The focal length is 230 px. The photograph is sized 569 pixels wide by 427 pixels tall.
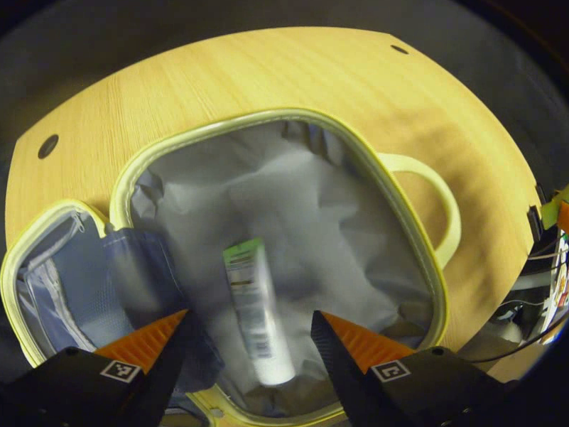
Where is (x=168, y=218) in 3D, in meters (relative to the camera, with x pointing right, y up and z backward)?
(-0.120, -0.005, -0.212)

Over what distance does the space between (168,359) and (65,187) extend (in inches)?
12.09

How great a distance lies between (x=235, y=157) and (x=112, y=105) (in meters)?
0.268

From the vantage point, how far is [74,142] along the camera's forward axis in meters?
0.227

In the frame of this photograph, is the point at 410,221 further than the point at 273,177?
No

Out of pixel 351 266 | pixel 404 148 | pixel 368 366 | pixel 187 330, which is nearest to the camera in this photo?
pixel 368 366

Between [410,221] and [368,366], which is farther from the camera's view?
[410,221]

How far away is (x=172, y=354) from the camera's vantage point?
0.302 feet

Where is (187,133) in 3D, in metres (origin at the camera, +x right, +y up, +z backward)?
(-0.085, 0.083, -0.181)

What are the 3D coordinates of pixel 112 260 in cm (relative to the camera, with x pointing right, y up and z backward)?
(-13.3, -4.2, -13.7)

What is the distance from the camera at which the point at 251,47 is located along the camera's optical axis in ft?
1.053

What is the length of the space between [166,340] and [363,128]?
34.6cm

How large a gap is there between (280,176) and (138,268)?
0.170 metres

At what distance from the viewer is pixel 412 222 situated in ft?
0.550

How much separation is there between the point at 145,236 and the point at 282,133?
0.170 m

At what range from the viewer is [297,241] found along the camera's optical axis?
224mm

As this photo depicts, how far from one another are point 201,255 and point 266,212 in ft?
0.266

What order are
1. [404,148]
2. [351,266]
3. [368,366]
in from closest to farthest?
1. [368,366]
2. [351,266]
3. [404,148]

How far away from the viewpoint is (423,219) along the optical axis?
10.47 inches

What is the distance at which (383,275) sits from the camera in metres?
0.199

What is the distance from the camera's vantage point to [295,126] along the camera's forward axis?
8.18 inches

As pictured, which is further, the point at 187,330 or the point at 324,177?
the point at 324,177

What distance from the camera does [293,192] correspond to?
236mm
